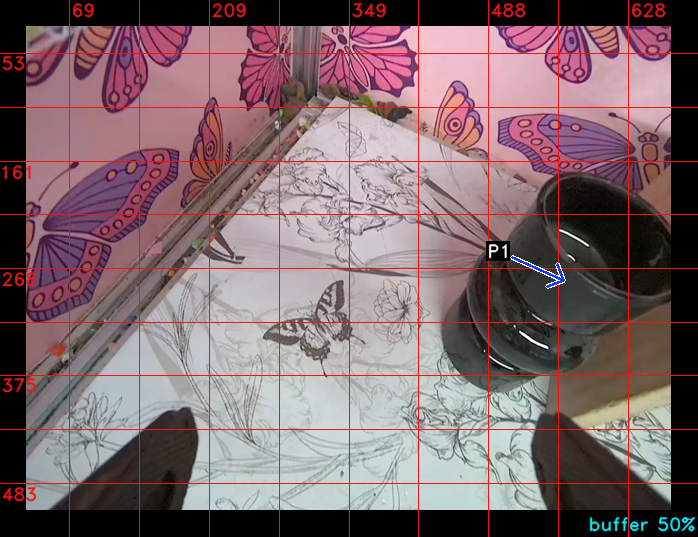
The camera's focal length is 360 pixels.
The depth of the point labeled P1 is twenty-one centimetres.
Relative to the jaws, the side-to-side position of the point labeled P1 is eleven centimetres to the right.
